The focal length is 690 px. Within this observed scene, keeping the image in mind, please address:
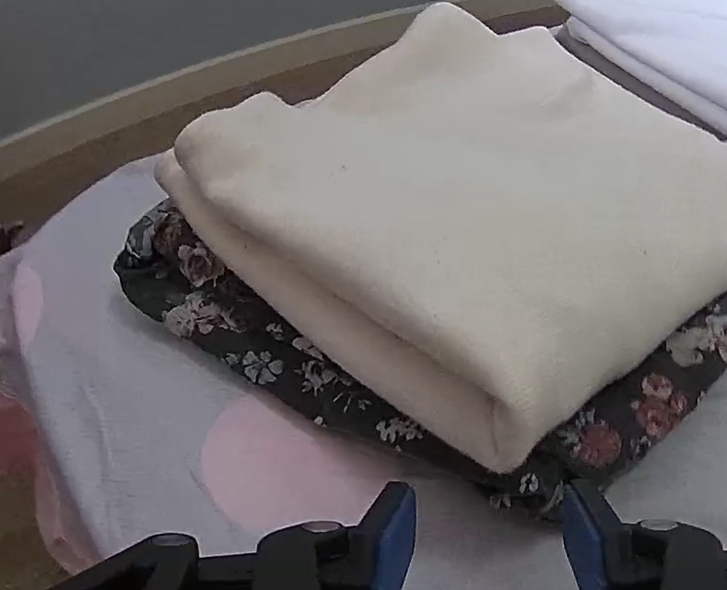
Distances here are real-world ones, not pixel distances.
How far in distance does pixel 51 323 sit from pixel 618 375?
26.4cm

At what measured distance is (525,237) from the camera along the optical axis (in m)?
0.24

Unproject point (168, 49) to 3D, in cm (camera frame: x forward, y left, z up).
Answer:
(117.2, 37.0, 44.5)

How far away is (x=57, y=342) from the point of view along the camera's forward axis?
1.027 ft

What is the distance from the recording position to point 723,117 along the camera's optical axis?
362 millimetres

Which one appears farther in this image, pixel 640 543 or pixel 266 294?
pixel 266 294

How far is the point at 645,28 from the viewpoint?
388mm

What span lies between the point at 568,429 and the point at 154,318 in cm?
18.3

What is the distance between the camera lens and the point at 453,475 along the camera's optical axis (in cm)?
26.1

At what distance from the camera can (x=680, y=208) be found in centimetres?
28.1

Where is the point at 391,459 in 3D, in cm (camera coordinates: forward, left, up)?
(26.6, -1.0, -6.5)

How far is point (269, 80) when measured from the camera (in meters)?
1.32

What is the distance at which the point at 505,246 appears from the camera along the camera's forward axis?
238 millimetres

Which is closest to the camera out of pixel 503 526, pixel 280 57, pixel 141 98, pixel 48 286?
pixel 503 526

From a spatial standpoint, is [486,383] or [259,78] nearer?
[486,383]

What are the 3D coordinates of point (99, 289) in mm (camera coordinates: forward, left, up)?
(330, 134, 4)

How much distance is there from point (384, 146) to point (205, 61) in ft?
3.49

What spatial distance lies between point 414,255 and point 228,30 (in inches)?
44.82

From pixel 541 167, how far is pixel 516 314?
0.11 metres

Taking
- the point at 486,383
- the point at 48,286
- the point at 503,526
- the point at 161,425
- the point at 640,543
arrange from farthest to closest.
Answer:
the point at 48,286
the point at 161,425
the point at 503,526
the point at 486,383
the point at 640,543

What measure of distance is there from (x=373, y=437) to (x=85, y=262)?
0.19 meters

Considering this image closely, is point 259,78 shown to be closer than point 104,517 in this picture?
No

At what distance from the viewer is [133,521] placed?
0.832ft
